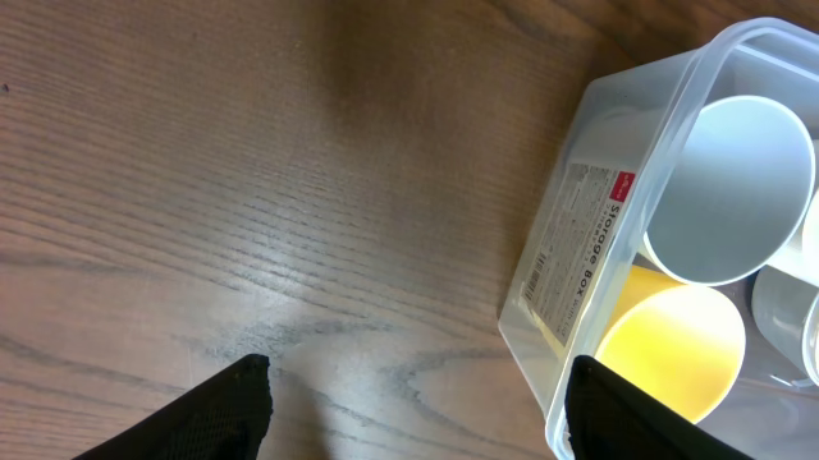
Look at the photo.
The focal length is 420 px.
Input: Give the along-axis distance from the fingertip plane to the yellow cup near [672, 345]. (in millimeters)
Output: 88 mm or so.
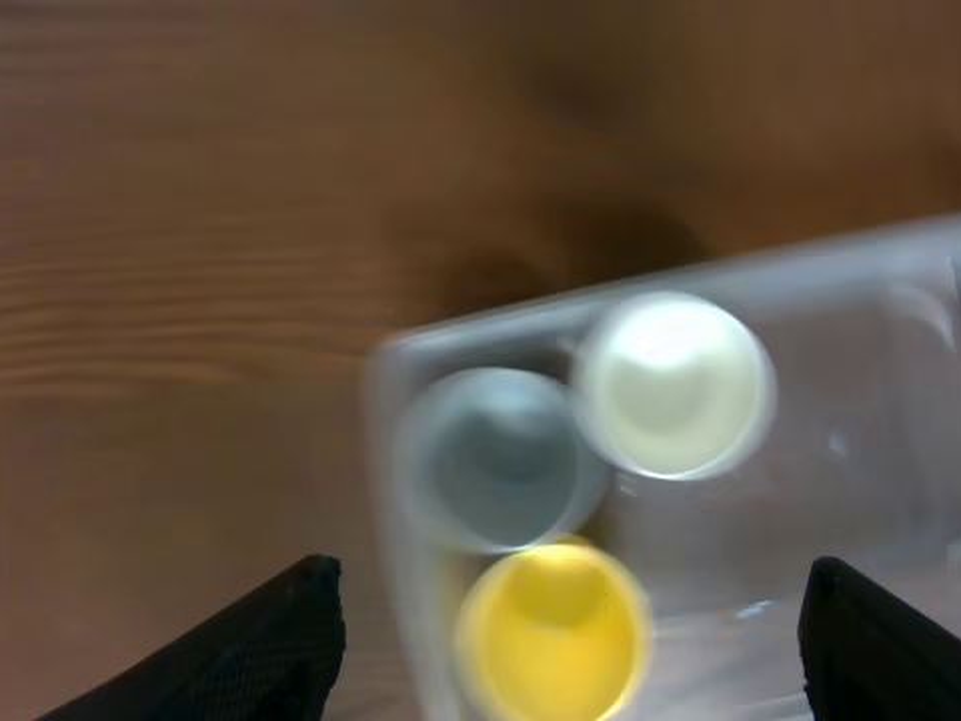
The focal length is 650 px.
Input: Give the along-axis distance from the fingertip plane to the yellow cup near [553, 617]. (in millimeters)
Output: 152 mm or so.
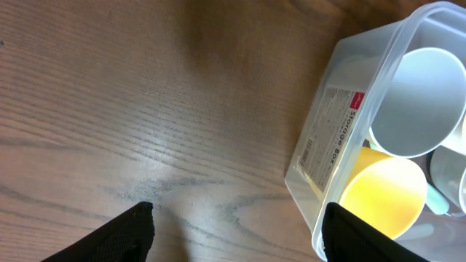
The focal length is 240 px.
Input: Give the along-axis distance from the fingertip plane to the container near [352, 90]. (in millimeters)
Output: 103 mm or so.
